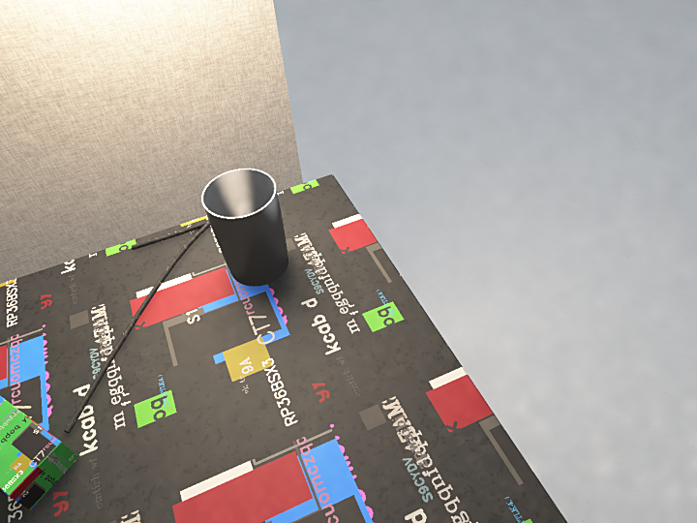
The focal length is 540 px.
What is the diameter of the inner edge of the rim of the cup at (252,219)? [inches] 3
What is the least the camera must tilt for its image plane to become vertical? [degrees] 48
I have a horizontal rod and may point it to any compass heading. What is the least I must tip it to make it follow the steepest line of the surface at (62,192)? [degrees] 90
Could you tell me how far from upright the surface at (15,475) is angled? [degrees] 90
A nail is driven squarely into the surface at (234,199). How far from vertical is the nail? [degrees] 89
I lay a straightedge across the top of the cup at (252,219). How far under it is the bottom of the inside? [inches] 4
